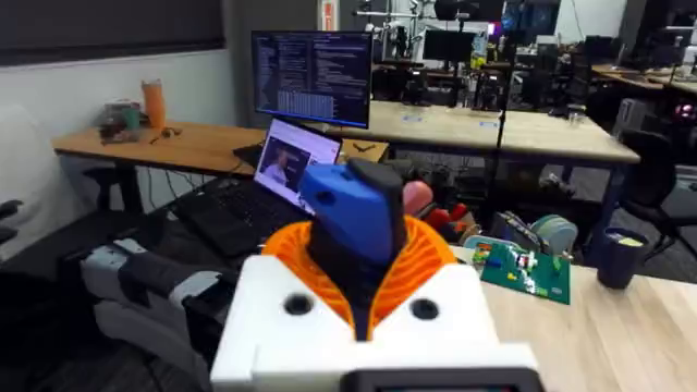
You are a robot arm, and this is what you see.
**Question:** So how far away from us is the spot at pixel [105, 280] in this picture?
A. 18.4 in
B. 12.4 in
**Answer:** A. 18.4 in

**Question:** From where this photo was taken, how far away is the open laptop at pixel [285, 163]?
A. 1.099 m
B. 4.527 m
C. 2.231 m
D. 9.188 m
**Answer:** A. 1.099 m

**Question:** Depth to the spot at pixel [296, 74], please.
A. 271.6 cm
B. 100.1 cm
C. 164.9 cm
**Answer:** C. 164.9 cm

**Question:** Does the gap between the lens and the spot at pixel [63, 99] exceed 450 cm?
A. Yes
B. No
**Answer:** B. No

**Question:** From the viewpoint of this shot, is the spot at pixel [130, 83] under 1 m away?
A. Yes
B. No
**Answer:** B. No

